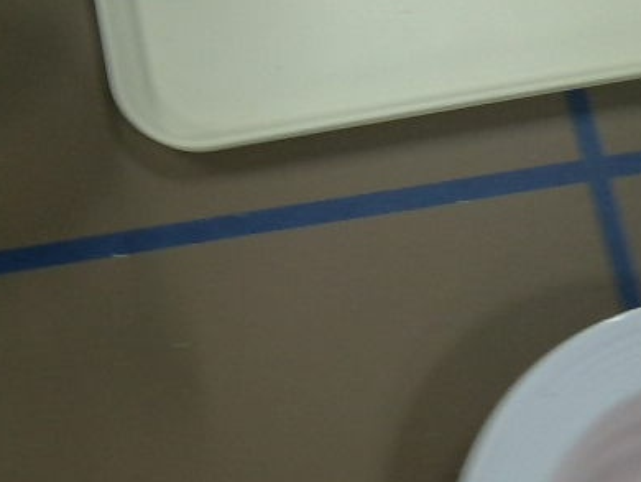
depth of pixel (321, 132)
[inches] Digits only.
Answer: 12.9
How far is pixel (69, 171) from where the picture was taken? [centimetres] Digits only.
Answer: 31.9
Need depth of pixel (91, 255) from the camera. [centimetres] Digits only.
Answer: 31.0
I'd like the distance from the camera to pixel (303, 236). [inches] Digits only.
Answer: 12.5
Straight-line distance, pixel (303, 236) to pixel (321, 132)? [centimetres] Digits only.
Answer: 4.5
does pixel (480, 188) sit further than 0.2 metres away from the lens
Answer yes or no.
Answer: Yes
